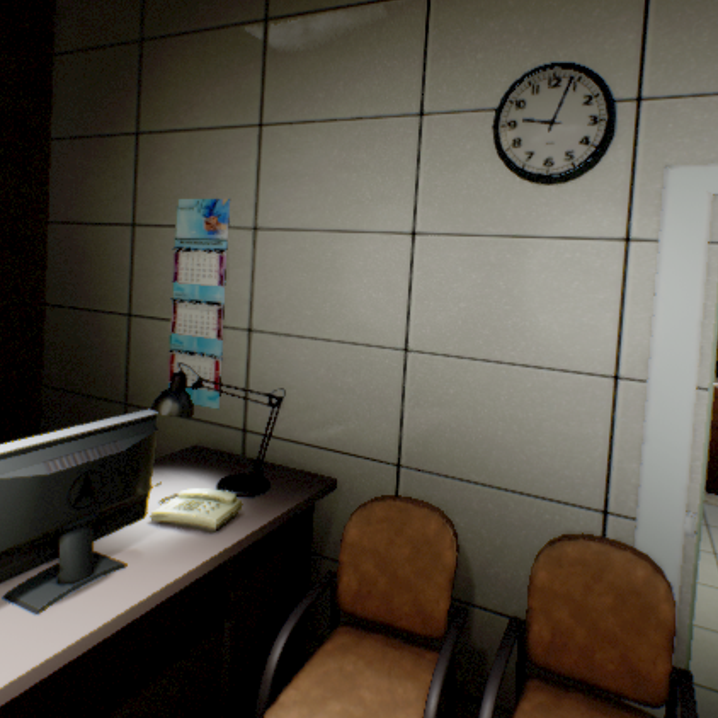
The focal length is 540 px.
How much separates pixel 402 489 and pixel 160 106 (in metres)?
2.26

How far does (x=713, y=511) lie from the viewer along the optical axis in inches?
176

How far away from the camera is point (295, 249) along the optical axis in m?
2.48

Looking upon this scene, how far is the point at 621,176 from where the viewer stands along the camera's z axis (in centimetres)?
181

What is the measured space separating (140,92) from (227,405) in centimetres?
172

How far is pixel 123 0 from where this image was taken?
111 inches

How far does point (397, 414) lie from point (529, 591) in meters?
0.81

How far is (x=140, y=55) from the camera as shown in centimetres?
280

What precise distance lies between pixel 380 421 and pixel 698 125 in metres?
1.62

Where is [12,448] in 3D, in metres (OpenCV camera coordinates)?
(-0.83, 0.21, 1.39)

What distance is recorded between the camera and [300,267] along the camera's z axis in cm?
248

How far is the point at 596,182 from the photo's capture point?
1.85 metres

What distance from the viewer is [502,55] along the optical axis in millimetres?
1946

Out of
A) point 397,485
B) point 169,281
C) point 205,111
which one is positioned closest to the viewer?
point 397,485

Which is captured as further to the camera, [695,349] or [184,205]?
[184,205]

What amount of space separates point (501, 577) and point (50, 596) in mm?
1529

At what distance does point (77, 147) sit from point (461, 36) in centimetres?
229

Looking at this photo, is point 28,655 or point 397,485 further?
point 397,485

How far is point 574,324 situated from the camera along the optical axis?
1.95 metres

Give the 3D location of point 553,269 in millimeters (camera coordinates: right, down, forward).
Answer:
(727, -336, 1961)

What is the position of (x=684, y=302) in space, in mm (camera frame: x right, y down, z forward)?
(1096, -194, 1757)

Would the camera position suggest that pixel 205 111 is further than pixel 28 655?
Yes

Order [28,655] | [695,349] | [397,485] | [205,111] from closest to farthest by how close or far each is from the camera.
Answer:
1. [28,655]
2. [695,349]
3. [397,485]
4. [205,111]
